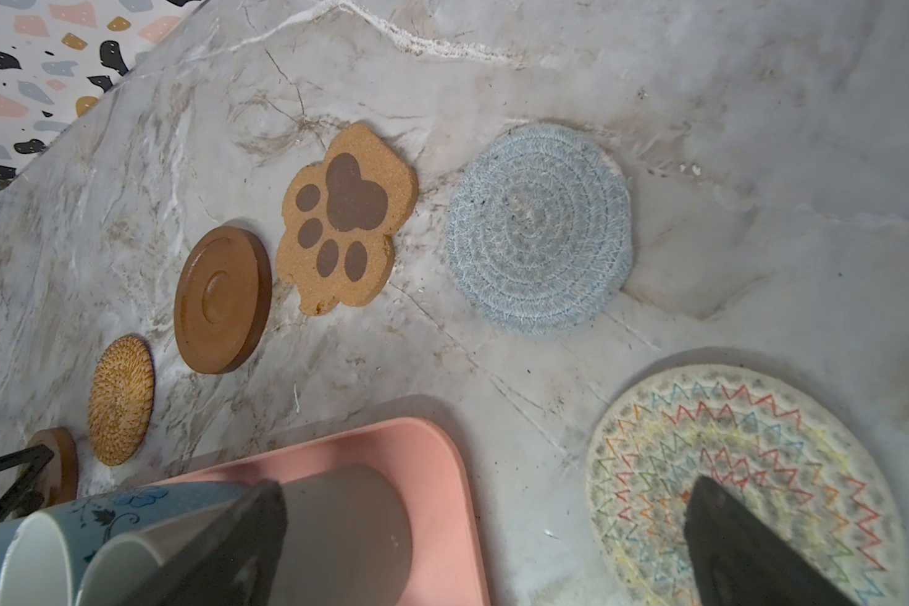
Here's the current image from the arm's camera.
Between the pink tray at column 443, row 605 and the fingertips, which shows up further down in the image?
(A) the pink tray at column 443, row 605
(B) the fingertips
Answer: A
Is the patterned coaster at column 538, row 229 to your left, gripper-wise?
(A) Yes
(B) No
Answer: B
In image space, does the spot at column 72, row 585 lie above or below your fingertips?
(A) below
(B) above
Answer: A
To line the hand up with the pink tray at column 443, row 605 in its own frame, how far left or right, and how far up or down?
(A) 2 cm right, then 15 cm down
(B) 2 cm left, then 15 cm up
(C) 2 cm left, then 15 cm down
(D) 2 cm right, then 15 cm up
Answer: C
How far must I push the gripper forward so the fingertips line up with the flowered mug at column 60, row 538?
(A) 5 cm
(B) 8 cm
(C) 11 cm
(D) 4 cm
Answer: A
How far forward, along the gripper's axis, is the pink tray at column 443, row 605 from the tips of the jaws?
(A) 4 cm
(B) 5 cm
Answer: B
